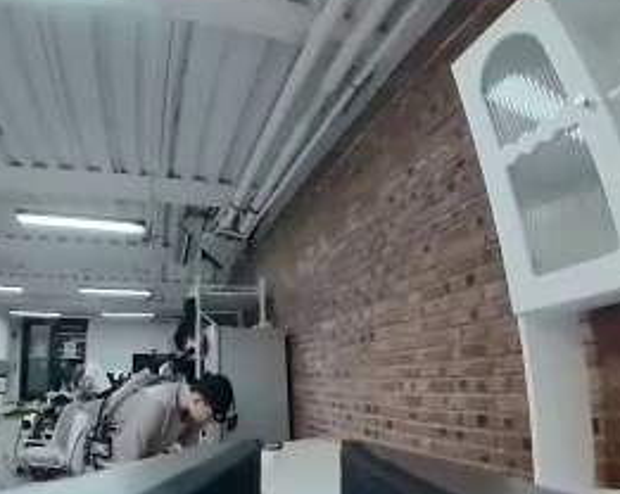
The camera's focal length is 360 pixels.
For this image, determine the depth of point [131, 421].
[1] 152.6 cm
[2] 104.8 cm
[1] 152.6 cm
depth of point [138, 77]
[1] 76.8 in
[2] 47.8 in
[1] 76.8 in
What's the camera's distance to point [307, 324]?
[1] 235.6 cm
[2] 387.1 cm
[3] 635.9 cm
[1] 235.6 cm
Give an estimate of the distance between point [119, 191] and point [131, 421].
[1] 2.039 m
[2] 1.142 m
[1] 2.039 m
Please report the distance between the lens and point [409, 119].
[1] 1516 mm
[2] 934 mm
[1] 1516 mm
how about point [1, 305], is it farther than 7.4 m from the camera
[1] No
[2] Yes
[1] No
